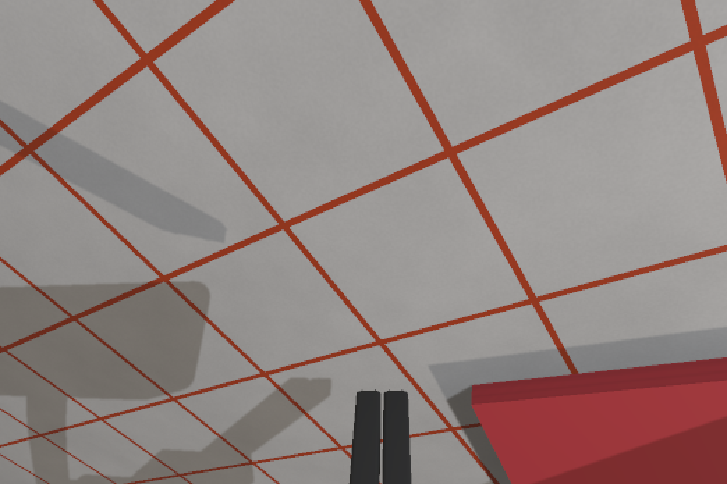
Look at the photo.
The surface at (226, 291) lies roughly six centimetres from the fingertips.
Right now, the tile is nine centimetres from the gripper tips.
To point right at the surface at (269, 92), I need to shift three centimetres to the left and eight centimetres up.
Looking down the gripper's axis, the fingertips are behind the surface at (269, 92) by two centimetres.
